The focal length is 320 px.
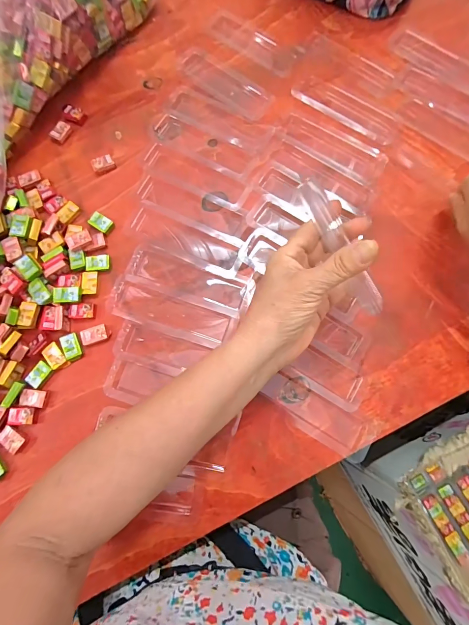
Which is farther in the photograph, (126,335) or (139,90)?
(139,90)

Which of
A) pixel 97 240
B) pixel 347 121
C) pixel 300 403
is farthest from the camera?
pixel 347 121

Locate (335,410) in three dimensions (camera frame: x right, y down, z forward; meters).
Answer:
(0.102, 0.099, 0.320)

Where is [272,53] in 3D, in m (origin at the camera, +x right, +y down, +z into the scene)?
(0.050, -0.339, 0.415)

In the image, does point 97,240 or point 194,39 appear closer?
point 97,240

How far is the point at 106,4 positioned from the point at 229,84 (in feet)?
0.544

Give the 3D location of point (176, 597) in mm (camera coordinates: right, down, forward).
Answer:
(-43, 214, 238)

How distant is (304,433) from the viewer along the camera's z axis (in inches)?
12.32

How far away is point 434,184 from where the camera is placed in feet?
1.216

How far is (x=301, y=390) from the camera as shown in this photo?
32.4 cm

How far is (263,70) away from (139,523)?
53.4cm

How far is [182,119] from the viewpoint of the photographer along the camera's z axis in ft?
1.296

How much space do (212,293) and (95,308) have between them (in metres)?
0.127

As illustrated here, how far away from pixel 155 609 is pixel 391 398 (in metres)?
0.268

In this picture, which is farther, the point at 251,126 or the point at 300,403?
the point at 251,126

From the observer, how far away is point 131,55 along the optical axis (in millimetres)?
417

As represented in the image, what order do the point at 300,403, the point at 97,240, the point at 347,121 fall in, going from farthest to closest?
the point at 347,121 → the point at 97,240 → the point at 300,403

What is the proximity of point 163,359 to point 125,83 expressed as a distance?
14.05 inches

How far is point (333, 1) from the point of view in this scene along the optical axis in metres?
0.426

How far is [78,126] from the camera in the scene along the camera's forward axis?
392 mm

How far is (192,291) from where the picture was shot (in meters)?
0.350

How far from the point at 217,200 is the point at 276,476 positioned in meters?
0.302

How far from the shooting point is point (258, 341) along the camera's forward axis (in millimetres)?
236
